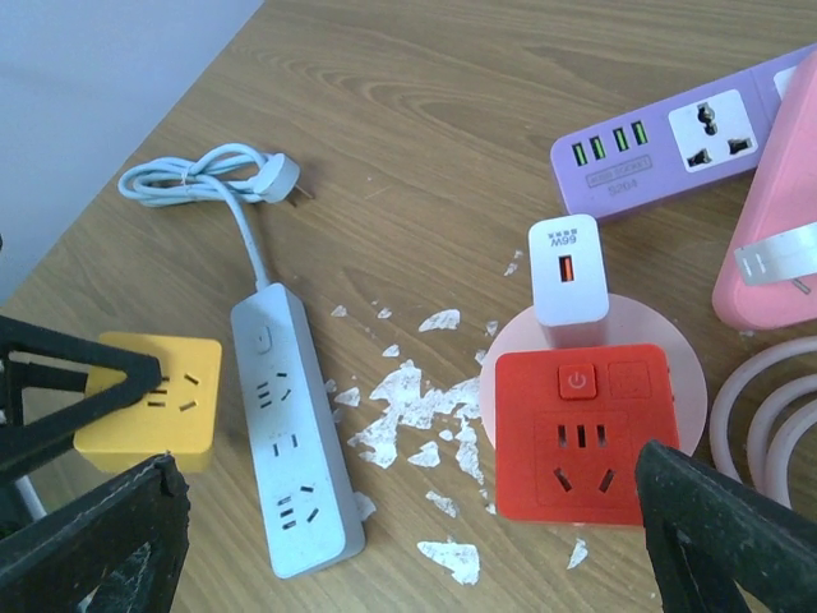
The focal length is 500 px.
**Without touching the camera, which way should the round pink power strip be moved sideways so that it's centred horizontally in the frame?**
left

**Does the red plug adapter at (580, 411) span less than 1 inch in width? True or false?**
false

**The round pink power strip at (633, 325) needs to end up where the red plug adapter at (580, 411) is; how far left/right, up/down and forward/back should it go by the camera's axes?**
1.8 inches to the left; 1.1 inches down; 2.4 inches back

